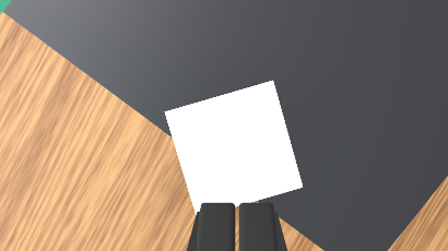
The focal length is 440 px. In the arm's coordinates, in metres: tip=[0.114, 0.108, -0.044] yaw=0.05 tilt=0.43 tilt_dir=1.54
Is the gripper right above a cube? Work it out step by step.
Cube: at (235, 146)
Spot straight below the gripper: (232, 192)
Offset right in the picture ≈ 0.001 m
Offset up in the picture ≈ 0.015 m
Picture right, in the arm's axes = (cos(yaw), sin(yaw)) = (cos(0.05), sin(0.05)) = (0.999, 0.050)
Picture up, in the arm's axes = (-sin(yaw), cos(yaw)) = (-0.050, 0.999)
Move = offset right × picture right + offset up × picture up = 0.001 × (0.999, 0.050) + 0.015 × (-0.050, 0.999) = (0.000, 0.015) m
Goal = tip + move = (0.114, 0.108) + (0.000, 0.015) = (0.114, 0.123) m
Length of the move = √(0.000² + 0.015²) = 0.015 m
Lined up (within 0.02 m)? 0.015 < 0.02, so yes
